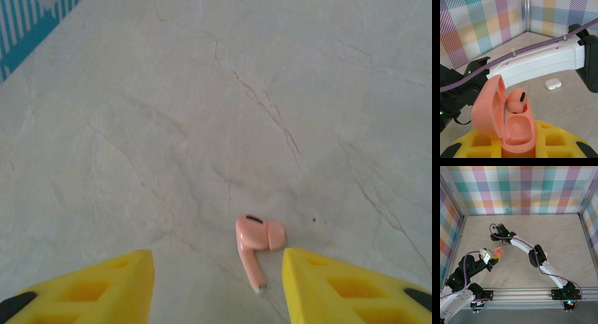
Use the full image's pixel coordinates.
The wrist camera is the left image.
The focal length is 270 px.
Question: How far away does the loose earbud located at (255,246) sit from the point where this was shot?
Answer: 0.115 m

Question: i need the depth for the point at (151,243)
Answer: 0.142 m

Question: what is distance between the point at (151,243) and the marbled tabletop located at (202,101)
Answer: 0.091 m

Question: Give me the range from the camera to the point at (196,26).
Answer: 0.202 m

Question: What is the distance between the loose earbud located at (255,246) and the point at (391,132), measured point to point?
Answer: 0.084 m

